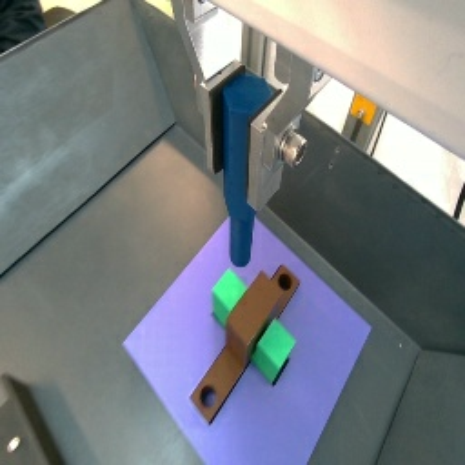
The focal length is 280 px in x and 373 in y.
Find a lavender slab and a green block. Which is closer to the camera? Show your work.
Lavender slab: at (184, 327), depth ≈ 36.8 cm
Green block: at (227, 295), depth ≈ 32.9 cm
Compare the depths: 32.9 < 36.8
Answer: green block
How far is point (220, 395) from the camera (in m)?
0.327
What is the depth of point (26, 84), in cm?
46.4
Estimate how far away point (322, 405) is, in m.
0.331
